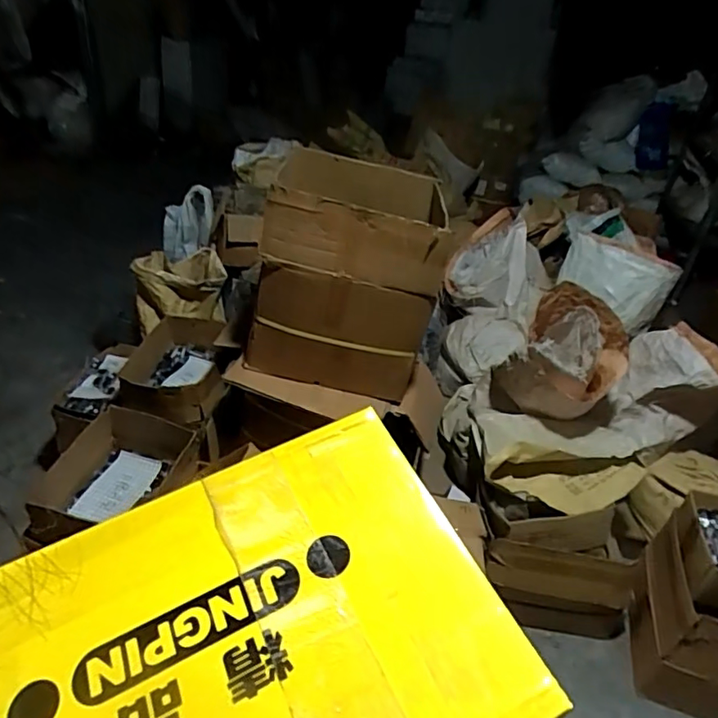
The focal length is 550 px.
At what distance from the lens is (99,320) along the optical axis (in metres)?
2.036

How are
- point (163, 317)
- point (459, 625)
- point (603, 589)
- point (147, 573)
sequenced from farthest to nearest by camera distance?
point (163, 317) > point (603, 589) > point (147, 573) > point (459, 625)

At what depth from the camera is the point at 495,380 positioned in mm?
1657

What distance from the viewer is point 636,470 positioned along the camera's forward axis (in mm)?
1430

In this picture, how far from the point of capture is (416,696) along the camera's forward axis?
214mm

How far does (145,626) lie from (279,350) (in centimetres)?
107.2

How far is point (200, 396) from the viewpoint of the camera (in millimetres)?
1395

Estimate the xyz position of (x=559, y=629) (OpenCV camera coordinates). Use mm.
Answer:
(548, 738, 1500)

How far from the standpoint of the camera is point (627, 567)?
134.4 cm

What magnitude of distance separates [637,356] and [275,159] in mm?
1508

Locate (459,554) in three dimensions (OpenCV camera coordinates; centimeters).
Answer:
(4.6, 8.9, 25.0)

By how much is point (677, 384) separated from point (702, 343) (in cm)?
28.8

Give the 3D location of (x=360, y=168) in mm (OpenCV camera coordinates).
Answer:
(3, -440, 1269)

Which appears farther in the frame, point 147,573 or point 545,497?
point 545,497

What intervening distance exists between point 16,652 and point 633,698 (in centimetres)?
158.3

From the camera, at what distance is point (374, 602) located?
238mm

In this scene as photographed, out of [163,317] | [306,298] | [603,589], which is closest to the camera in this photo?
[306,298]

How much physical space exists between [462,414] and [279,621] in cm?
168.1

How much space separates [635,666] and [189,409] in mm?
1289

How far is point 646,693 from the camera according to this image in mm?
1377

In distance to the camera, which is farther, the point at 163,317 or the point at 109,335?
the point at 109,335

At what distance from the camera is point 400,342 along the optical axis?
1244 mm
